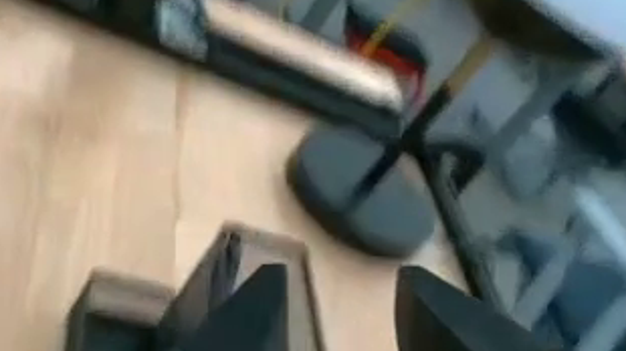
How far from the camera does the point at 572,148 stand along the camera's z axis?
3.13 m

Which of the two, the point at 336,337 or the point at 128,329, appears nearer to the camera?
the point at 128,329

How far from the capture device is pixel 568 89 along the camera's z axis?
3127 mm

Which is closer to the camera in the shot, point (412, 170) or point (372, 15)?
point (412, 170)

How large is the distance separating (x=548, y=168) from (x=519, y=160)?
0.559ft

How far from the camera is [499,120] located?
3514 millimetres

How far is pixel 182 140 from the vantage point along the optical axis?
1.787 ft

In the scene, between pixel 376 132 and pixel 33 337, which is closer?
pixel 33 337

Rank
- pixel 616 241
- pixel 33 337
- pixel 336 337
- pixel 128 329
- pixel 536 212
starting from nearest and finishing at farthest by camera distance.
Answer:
pixel 33 337, pixel 128 329, pixel 336 337, pixel 616 241, pixel 536 212

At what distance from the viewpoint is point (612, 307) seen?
1.48m

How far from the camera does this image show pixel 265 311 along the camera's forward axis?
0.08m

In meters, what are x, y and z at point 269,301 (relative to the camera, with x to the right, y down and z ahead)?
(-0.006, 0.017, 0.088)

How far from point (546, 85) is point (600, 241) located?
5.791ft

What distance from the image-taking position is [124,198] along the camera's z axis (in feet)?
1.51

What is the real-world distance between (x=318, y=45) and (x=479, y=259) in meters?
0.35

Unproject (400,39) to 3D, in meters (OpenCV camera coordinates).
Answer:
(0.334, -0.523, 2.528)

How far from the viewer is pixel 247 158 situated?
57.8cm

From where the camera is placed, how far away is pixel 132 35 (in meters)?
0.60

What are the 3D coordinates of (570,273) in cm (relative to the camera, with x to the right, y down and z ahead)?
(61.7, 23.6, 159.8)

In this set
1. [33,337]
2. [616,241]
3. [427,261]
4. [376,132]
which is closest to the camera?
[33,337]

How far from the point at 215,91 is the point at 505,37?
0.905 ft

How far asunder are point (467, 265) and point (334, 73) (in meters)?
0.28

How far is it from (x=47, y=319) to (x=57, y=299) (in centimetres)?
1.5
